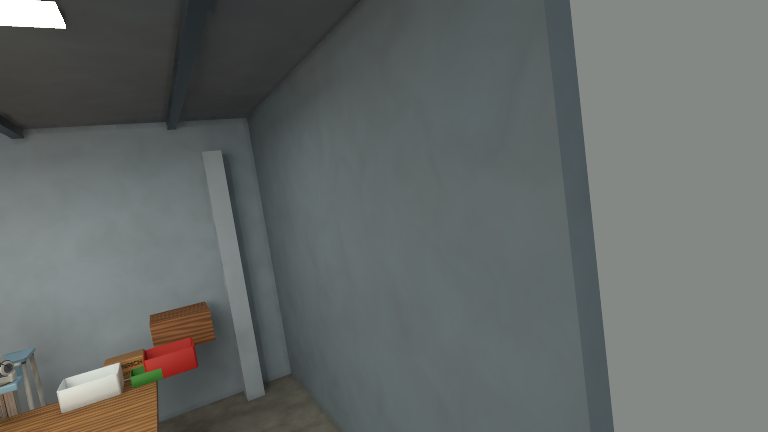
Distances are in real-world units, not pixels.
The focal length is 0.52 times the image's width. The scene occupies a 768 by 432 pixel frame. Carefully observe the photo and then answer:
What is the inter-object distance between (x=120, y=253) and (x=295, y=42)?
2838 mm

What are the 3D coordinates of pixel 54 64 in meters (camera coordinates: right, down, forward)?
(-1.831, -0.842, 2.250)

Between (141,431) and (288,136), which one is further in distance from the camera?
(288,136)

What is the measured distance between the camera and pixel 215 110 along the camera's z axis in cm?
390.1

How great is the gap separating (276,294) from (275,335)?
0.468 metres

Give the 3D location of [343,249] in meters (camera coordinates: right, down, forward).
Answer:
(-0.275, 0.227, 2.749)

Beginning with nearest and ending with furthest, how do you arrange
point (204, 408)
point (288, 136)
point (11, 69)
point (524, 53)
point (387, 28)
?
point (524, 53) < point (387, 28) < point (11, 69) < point (288, 136) < point (204, 408)

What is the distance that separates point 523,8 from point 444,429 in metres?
1.879

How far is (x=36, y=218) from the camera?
358.4 centimetres

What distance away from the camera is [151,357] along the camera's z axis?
3314mm

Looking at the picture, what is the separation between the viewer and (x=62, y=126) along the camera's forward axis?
143.60 inches

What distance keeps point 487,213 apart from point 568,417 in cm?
73.3

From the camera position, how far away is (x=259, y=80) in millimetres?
3129

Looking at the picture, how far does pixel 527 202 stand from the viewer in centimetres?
133.9

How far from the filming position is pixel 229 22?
2.050 meters

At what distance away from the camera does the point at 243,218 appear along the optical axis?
4.455 m

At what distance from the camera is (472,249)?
63.54 inches

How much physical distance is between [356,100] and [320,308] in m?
1.863

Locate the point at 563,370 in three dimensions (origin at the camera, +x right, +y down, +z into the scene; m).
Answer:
(0.589, 0.507, 1.329)

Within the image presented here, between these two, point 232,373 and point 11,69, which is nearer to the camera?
point 11,69

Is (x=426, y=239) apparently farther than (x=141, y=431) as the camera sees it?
No

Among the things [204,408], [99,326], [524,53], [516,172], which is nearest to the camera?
[524,53]

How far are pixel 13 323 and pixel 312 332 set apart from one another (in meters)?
2.567
